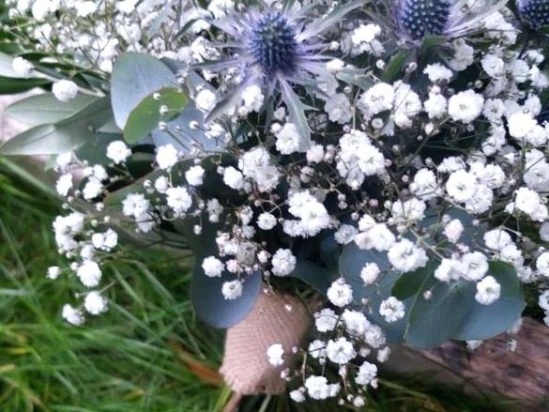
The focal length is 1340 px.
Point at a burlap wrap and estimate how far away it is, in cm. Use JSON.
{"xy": [258, 341], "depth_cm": 79.3}
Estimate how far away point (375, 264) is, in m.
0.678
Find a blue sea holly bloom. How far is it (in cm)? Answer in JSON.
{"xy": [269, 53], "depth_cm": 67.1}
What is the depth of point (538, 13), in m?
0.725
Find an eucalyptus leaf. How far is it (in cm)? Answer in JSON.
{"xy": [463, 310], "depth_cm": 67.8}
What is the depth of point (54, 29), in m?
0.767
